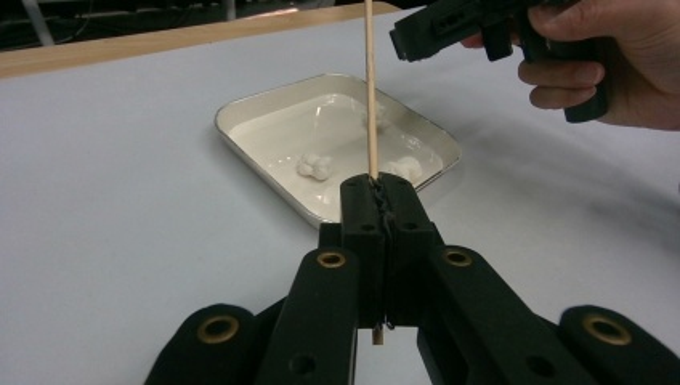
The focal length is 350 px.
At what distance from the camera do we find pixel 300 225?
0.220m

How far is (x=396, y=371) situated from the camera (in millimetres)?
166

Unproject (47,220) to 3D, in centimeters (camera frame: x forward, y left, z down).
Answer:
(19.6, 16.7, 1.6)

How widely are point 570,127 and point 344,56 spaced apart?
258 mm

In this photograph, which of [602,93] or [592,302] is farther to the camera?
[602,93]

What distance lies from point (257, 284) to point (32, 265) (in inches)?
4.48

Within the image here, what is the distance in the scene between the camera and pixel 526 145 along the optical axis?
0.328 m

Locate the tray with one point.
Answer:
(265, 158)

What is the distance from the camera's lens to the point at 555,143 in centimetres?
33.7

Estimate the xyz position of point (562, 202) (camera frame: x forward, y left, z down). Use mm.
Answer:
(274, -176, 8)

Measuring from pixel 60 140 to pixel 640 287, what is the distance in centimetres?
40.5

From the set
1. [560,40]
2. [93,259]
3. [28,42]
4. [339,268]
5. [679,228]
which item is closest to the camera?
[339,268]

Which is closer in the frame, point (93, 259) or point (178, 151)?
point (93, 259)

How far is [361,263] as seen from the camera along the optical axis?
7.9 centimetres

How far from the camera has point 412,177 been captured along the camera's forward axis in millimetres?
257

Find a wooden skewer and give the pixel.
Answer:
[369,89]

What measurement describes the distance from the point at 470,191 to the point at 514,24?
0.387 feet

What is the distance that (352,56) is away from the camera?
409 millimetres

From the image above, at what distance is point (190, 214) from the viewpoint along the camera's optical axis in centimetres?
21.4
